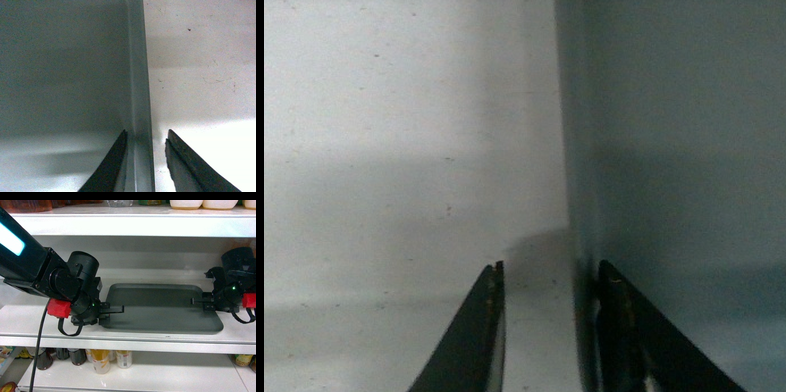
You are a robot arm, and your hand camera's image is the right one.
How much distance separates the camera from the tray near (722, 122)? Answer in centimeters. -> Maybe 11.3 cm.
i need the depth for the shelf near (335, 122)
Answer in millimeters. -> 107 mm or so.
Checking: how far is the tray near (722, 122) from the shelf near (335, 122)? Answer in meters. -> About 0.093 m apart.
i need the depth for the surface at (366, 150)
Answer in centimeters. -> Roughly 10.7 cm from the viewpoint.
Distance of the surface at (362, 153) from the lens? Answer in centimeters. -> Its depth is about 10.7 cm.
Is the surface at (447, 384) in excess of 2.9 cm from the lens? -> Yes
